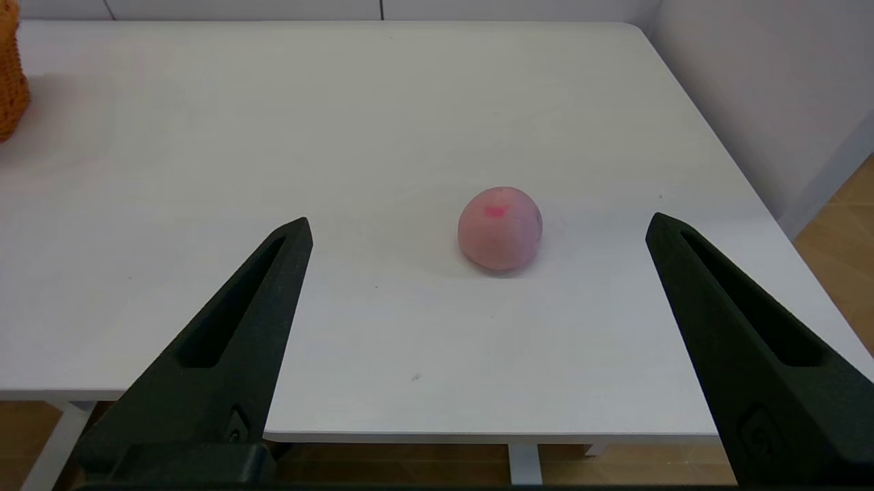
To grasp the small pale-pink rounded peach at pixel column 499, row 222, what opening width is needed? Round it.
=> 6 centimetres
